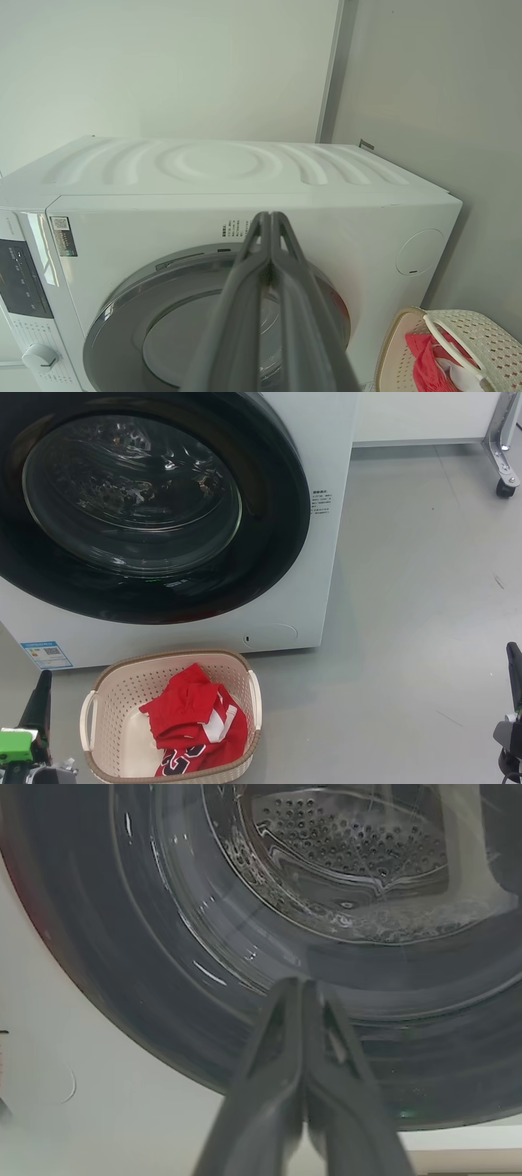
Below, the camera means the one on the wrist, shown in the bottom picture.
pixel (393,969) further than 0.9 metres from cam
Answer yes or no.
no
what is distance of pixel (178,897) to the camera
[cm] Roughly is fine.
37
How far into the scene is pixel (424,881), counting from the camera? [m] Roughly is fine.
0.36
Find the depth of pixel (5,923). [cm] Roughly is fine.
42
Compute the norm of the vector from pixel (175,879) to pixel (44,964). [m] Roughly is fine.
0.14
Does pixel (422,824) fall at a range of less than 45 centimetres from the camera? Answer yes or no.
yes
